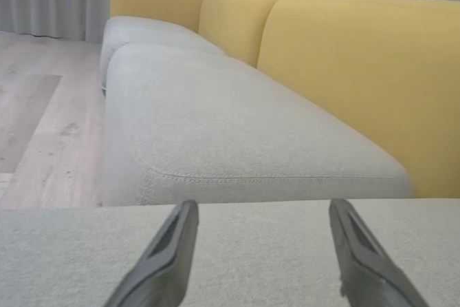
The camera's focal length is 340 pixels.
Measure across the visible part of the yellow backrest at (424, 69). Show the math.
True span ≈ 43.0 cm
Opposite edges: (414, 184), (431, 0)
Apparent span = sqrt((431 - 414)^2 + (184 - 0)^2) = 185 px
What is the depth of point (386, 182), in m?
0.643
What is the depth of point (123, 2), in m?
2.276
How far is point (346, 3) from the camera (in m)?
1.006
